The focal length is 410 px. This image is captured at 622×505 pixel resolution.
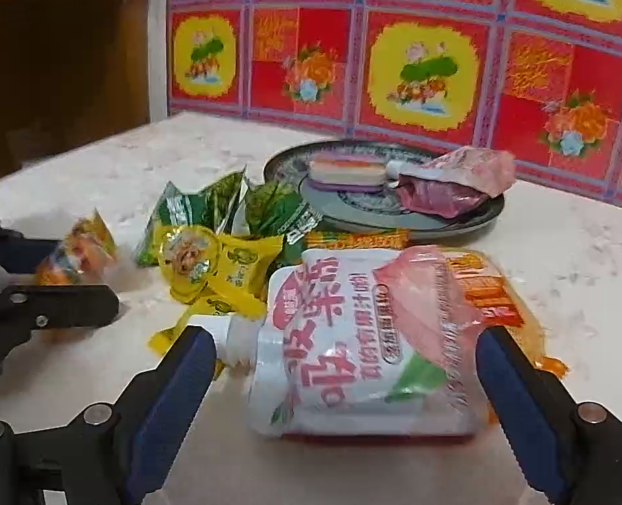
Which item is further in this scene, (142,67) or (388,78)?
(142,67)

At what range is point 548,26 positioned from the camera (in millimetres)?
288

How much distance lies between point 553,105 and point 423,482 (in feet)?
1.184

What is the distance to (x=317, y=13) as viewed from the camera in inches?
15.46

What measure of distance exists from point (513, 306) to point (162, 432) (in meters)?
0.146

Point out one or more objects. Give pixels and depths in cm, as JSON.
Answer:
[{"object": "wooden shelf", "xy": [17, 57], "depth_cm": 56.2}]

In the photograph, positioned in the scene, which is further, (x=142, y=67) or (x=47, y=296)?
(x=142, y=67)

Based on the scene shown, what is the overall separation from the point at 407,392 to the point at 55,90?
0.789m

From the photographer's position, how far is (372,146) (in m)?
0.363

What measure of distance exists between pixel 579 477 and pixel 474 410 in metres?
0.054

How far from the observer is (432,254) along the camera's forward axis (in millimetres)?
140

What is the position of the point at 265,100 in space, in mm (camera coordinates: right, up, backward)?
(-59, 187, -478)

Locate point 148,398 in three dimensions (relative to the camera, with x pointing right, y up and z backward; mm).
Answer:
(-36, -33, -81)

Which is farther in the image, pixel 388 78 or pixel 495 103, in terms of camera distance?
pixel 388 78

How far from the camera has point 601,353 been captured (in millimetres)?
155

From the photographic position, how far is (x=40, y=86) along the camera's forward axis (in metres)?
0.610

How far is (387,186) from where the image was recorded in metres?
0.295

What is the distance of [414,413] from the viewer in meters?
0.106
